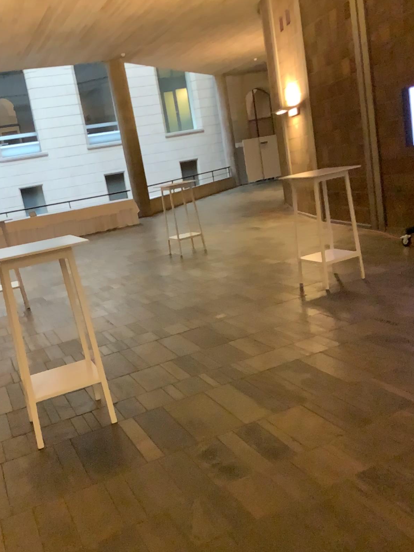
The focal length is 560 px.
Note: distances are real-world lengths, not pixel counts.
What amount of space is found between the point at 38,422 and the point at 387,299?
122 inches

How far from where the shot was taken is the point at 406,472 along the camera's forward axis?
2497 millimetres

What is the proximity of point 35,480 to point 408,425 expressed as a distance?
198 centimetres

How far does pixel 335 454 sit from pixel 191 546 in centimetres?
88

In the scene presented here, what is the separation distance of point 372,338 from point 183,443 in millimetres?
1794

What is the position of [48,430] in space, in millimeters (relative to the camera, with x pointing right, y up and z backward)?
(-1007, -988, -3526)

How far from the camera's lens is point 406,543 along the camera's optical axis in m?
2.08

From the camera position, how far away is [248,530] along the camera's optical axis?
2288 mm

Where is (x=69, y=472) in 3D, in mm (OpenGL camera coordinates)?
(-736, -1059, -2973)

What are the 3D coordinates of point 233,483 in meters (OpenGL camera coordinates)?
(0.12, -0.98, -2.63)

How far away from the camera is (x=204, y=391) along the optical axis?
3.74m

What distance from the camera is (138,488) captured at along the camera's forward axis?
2720mm

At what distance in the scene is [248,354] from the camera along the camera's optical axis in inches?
168

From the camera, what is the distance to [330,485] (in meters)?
2.49

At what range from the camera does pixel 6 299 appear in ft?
10.6

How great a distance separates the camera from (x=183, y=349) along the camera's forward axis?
4604 mm
